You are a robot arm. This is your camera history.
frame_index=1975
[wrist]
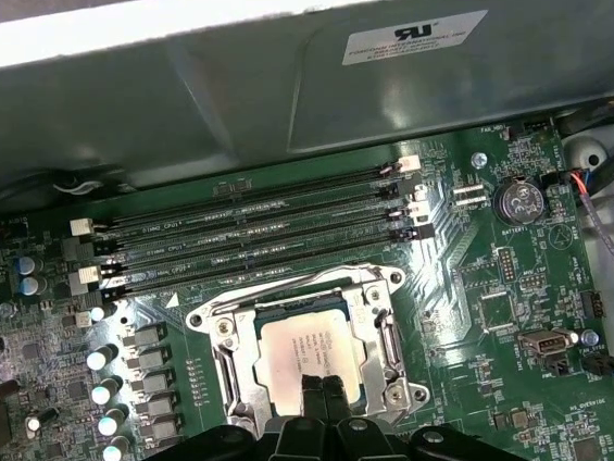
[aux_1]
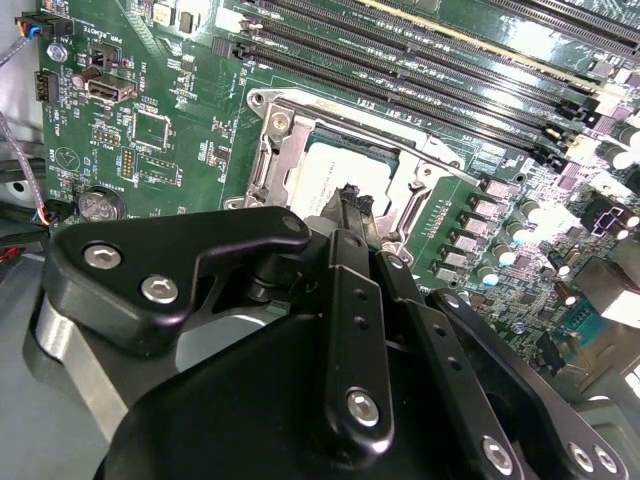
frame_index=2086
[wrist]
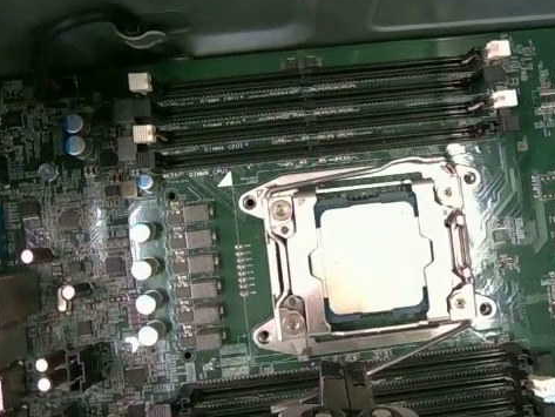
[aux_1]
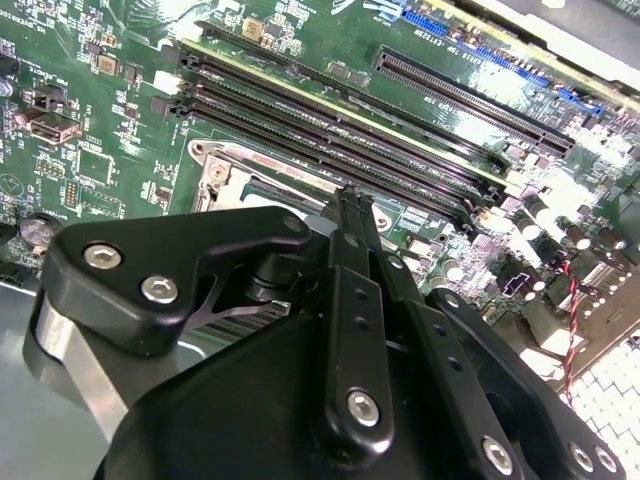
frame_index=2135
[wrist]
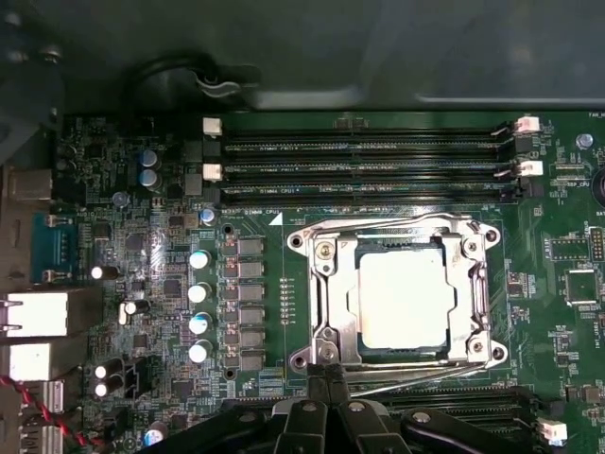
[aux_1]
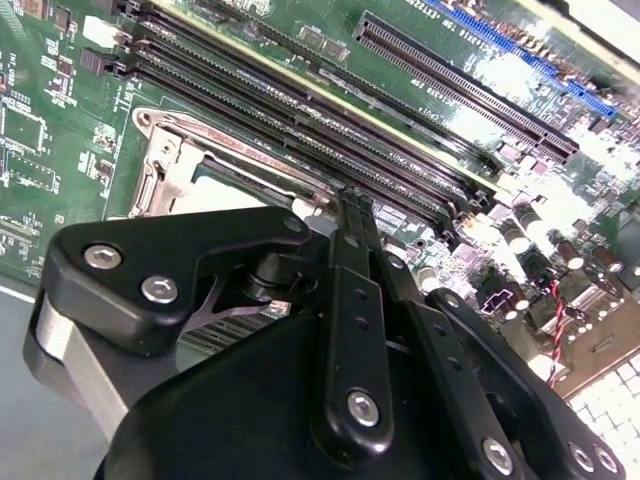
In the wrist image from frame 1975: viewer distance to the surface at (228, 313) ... 192 millimeters
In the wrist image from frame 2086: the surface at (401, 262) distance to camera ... 186 millimeters
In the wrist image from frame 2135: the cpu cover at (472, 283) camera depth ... 173 millimeters
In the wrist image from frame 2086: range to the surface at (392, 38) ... 196 millimeters
